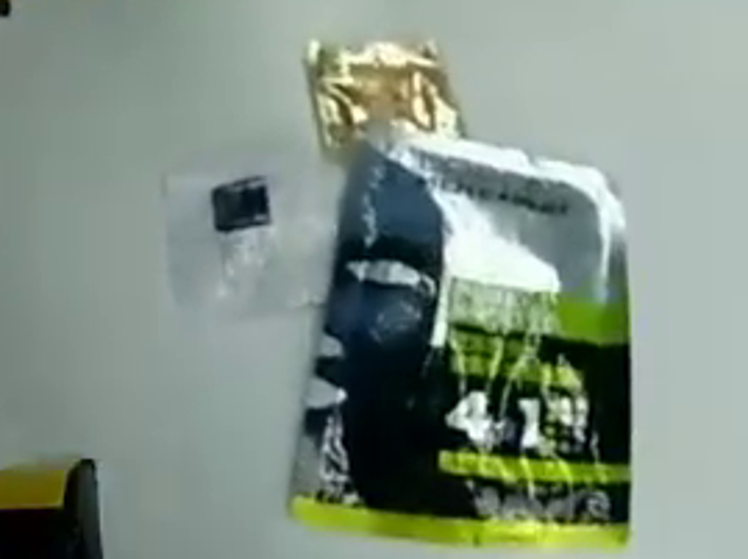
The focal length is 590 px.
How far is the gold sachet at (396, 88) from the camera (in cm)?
27.6
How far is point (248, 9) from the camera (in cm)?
27.2
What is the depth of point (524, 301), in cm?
22.3
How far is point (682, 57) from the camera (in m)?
0.331
